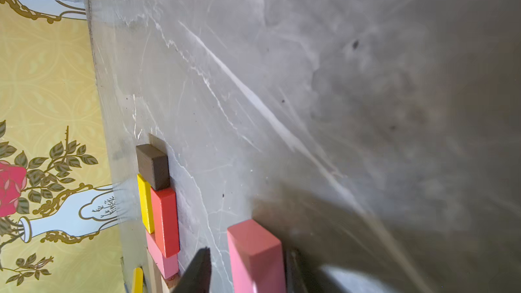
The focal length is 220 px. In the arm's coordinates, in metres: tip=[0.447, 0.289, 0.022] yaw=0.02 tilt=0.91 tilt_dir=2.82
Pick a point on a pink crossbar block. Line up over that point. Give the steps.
Pink crossbar block: at (255, 252)
Going straight down, the gripper lands at: (245, 260)
Error right in the picture ≈ 0.008 m
Error up in the picture ≈ 0.010 m
Picture right, in the arm's axes = (cos(yaw), sin(yaw)) = (cos(0.02), sin(0.02)) = (1.000, 0.020)
Picture up, in the arm's axes = (-sin(yaw), cos(yaw)) = (-0.020, 1.000)
Move = error right · picture right + error up · picture up = 0.008 · (1.000, 0.020) + 0.010 · (-0.020, 1.000) = (0.008, 0.010) m
Target = tip + move = (0.447, 0.289) + (0.008, 0.010) = (0.455, 0.299) m
Length of the move = √(0.008² + 0.010²) = 0.013 m
Lined up already (within 0.02 m)? 0.013 < 0.02, so yes
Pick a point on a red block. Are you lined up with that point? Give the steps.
Red block: at (162, 198)
Going straight down, the gripper lands at: (245, 260)
Error right in the picture ≈ -0.112 m
Error up in the picture ≈ -0.017 m, after correcting for the viewing angle (in raw pixels, the point is above the landing spot)
Picture right, in the arm's axes = (cos(yaw), sin(yaw)) = (cos(0.02), sin(0.02)) = (1.000, 0.020)
Picture up, in the arm's axes = (-sin(yaw), cos(yaw)) = (-0.020, 1.000)
Move = error right · picture right + error up · picture up = -0.112 · (1.000, 0.020) + (-0.017) · (-0.020, 1.000) = (-0.112, -0.019) m
Target = tip + move = (0.447, 0.289) + (-0.112, -0.019) = (0.335, 0.270) m
Length of the move = √((-0.112)² + (-0.019)²) = 0.114 m
Lined up (within 0.02 m)? 0.114 ≥ 0.02, so no
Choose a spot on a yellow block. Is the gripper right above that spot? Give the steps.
Yellow block: at (143, 184)
Going straight down, the gripper lands at: (245, 260)
Error right in the picture ≈ -0.149 m
Error up in the picture ≈ -0.017 m, after correcting for the viewing angle (in raw pixels, the point is above the landing spot)
Picture right, in the arm's axes = (cos(yaw), sin(yaw)) = (cos(0.02), sin(0.02)) = (1.000, 0.020)
Picture up, in the arm's axes = (-sin(yaw), cos(yaw)) = (-0.020, 1.000)
Move = error right · picture right + error up · picture up = -0.149 · (1.000, 0.020) + (-0.017) · (-0.020, 1.000) = (-0.149, -0.020) m
Target = tip + move = (0.447, 0.289) + (-0.149, -0.020) = (0.298, 0.269) m
Length of the move = √((-0.149)² + (-0.020)²) = 0.150 m
Lined up (within 0.02 m)? 0.150 ≥ 0.02, so no
